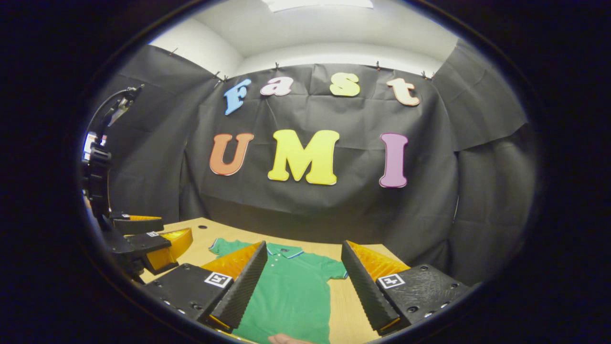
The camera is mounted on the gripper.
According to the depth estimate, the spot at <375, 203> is 671 mm from the camera.
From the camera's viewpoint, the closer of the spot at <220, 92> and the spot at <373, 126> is the spot at <373, 126>.
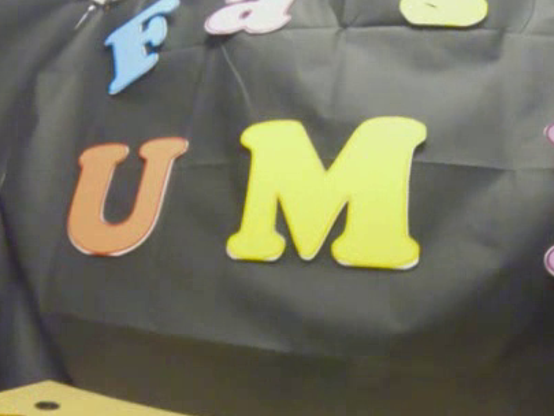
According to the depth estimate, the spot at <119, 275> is 873 mm from the camera.
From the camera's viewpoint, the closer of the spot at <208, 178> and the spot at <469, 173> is the spot at <469, 173>.
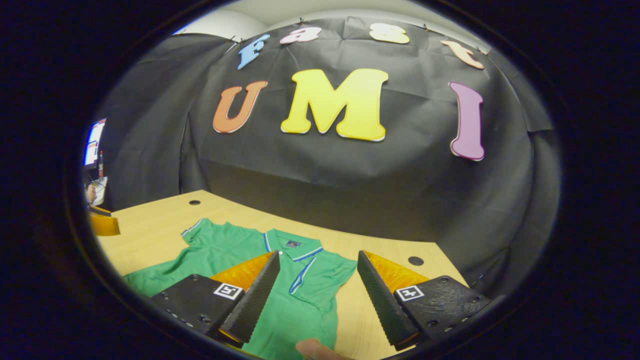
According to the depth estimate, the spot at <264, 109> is 538 mm from the camera.
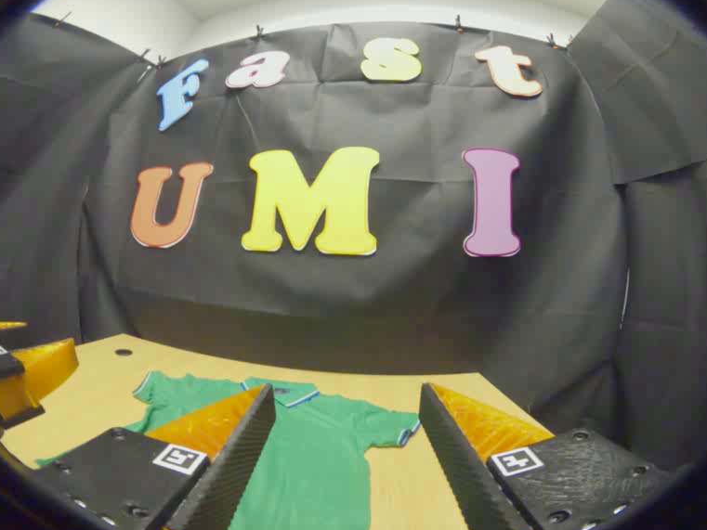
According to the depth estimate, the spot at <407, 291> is 691 mm from the camera.
